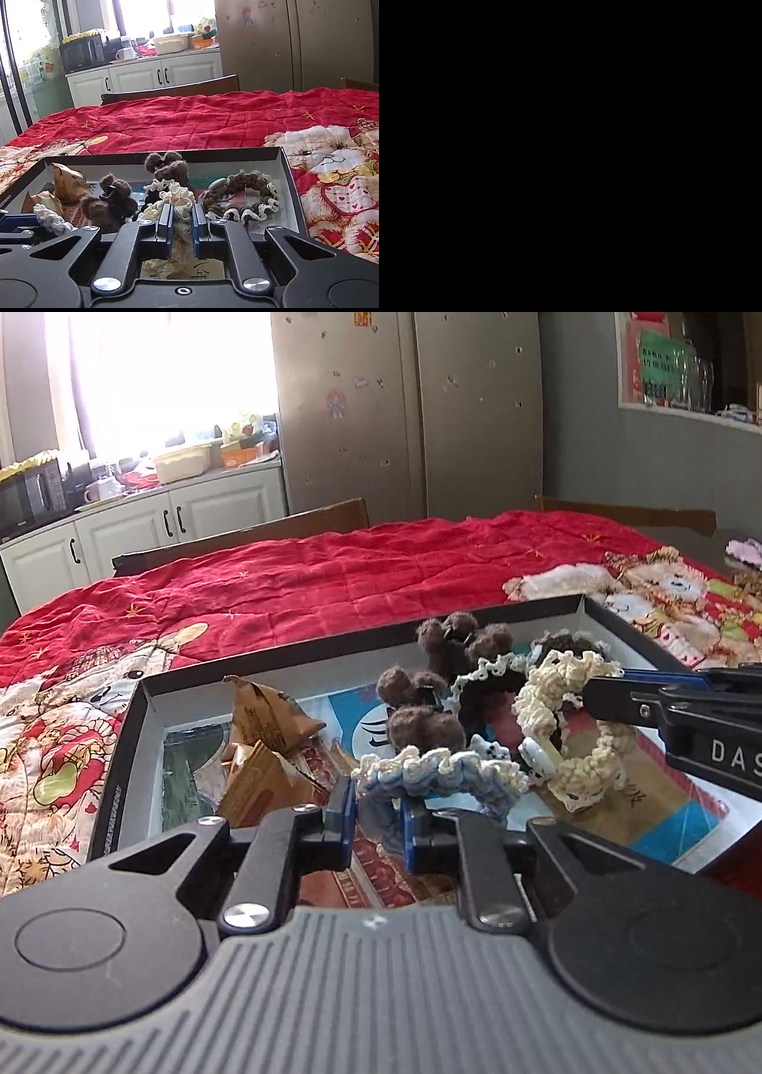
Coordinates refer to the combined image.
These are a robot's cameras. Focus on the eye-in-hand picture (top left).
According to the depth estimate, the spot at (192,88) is 79 centimetres from the camera.
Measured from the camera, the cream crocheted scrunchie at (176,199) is 14 centimetres away.
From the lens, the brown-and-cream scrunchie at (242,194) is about 25 centimetres away.
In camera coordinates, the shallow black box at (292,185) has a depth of 20 centimetres.
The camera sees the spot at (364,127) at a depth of 34 centimetres.
